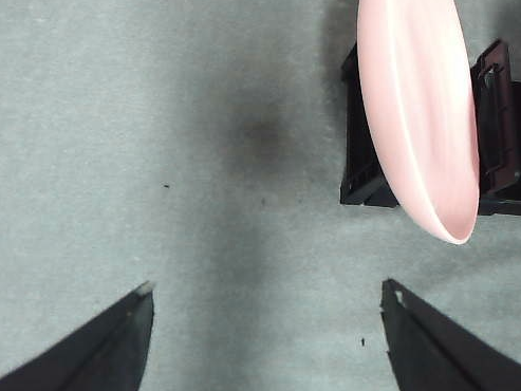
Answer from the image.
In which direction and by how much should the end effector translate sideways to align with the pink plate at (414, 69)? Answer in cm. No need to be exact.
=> The arm's lateral step to align the jaws with the pink plate at (414, 69) is 11 cm to the right.
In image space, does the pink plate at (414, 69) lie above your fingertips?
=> Yes.
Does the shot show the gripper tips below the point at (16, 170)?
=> Yes.
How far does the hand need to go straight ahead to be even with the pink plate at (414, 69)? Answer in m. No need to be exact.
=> Along the gripper's pointing direction, the pink plate at (414, 69) lies ahead of the fingertips by 0.26 m.
